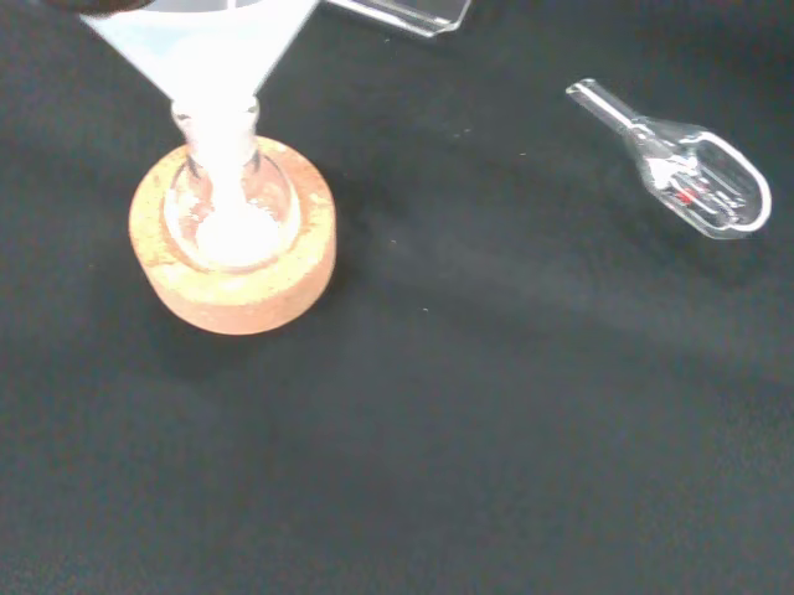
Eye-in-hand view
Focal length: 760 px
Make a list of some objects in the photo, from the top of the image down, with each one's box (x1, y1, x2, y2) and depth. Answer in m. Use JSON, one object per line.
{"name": "clear glass scoop", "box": [567, 78, 772, 239], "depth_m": 0.345}
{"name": "clear glass flask", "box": [164, 97, 301, 271], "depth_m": 0.283}
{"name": "cork ring stand", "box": [129, 136, 336, 335], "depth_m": 0.291}

